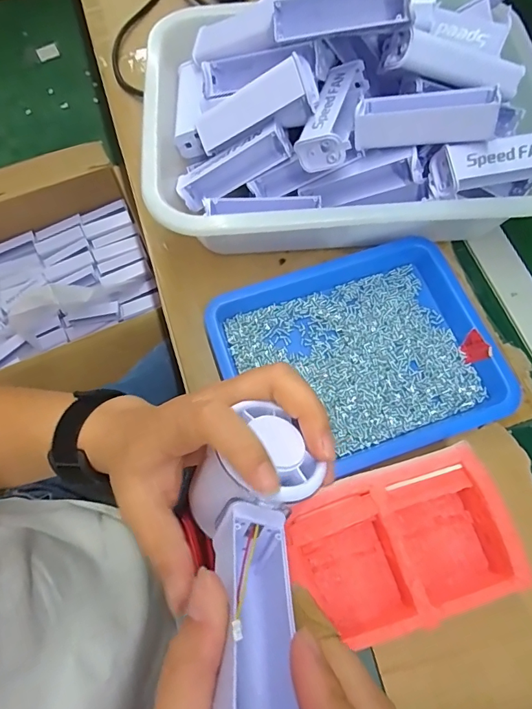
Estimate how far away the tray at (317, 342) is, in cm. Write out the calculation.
Edges: (221, 376), (462, 286)
True span ≈ 21.5 cm
Apparent span = √((462 − 221)² + (376 − 286)²) = 257 px
Focal length ≈ 440 px
Distance = focal length × true span / apparent span = 440 × 21.5 / 257 = 36.8 cm
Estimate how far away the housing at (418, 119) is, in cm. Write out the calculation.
Edges: (354, 124), (499, 112)
True span ≈ 11.2 cm
Apparent span = √((499 − 354)² + (124 − 112)²) = 145 px
Distance = focal length × true span / apparent span = 440 × 11.2 / 145 = 34.0 cm
